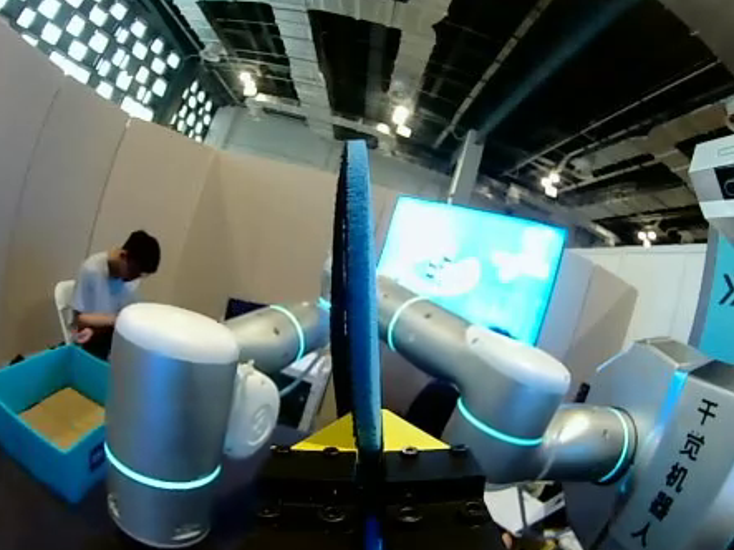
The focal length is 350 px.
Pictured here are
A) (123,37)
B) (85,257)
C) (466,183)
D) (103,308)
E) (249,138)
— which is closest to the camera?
(103,308)

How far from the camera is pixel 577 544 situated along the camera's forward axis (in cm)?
100.2

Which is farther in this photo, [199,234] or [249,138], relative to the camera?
[249,138]

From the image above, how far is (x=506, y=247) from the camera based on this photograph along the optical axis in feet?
5.66

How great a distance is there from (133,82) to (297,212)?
4948 millimetres

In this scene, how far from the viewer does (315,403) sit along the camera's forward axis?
1.85 metres

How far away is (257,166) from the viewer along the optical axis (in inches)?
101.24

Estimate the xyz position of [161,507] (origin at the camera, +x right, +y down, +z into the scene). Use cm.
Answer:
(-14.6, 16.3, 17.4)

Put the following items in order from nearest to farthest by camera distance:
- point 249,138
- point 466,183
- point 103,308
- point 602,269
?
point 103,308
point 602,269
point 466,183
point 249,138

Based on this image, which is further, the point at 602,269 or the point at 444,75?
the point at 444,75

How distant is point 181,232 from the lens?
259.6cm

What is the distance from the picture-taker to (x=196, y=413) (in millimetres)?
192

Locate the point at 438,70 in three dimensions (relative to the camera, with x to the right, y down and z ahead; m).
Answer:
(1.154, -3.364, 4.971)

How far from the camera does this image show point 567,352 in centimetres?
221.7

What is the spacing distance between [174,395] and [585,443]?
18.49 inches

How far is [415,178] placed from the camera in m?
7.33

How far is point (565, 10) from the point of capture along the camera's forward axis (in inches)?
107.03

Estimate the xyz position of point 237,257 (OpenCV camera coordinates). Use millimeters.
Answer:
(-992, -134, 2565)

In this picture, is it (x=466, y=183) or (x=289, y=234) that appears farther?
(x=466, y=183)

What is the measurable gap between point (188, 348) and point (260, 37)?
652.3 centimetres

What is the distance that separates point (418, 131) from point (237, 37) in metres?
4.12

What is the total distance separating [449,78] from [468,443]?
603.2 cm

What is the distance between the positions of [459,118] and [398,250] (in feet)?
16.23
